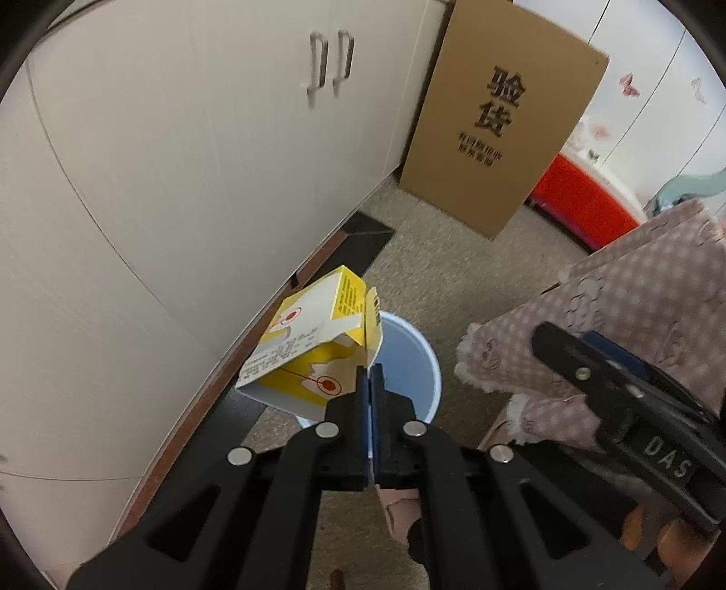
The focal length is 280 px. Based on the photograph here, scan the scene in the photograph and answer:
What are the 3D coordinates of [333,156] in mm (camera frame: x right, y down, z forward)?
(-65, -306, 526)

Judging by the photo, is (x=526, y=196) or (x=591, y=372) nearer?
(x=591, y=372)

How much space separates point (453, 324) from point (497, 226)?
0.441 metres

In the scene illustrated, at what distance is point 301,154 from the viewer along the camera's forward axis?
0.429 meters

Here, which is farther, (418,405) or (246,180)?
(418,405)

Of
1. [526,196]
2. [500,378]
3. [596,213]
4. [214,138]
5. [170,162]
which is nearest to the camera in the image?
[170,162]

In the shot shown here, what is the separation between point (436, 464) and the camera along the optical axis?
0.061 m

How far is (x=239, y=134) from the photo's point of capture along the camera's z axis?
0.280 meters

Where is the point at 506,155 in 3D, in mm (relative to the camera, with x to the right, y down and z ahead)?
(438, -456, 697)

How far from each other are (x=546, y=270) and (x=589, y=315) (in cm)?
85.5

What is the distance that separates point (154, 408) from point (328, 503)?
1.439 feet

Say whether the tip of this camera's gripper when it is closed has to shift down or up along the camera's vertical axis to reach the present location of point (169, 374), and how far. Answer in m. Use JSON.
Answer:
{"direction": "down", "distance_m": 0.093}

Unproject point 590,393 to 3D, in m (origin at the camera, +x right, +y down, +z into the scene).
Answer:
(0.091, 0.036, 0.081)

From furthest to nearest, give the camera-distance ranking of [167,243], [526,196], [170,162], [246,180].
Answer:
[526,196] → [246,180] → [167,243] → [170,162]

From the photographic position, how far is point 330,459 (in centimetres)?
6.9

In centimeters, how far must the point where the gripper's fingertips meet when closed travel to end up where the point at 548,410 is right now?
30.1

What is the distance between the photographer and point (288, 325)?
15.0 centimetres

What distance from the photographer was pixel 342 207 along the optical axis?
74.4 cm

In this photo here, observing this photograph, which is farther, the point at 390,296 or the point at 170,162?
the point at 390,296

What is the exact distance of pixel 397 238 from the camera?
902 millimetres

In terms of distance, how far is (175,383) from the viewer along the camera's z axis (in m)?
0.432

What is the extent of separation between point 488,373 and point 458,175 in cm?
68.5

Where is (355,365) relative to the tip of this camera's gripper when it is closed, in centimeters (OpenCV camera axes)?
(-0.4, -0.6, -0.3)

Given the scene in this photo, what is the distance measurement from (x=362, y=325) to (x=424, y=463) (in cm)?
8.0

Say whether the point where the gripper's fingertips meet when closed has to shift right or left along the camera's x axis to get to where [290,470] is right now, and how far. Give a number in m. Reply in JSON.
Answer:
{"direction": "left", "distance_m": 0.018}

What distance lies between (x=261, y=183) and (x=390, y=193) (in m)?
0.702

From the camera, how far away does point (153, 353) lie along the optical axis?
338 mm
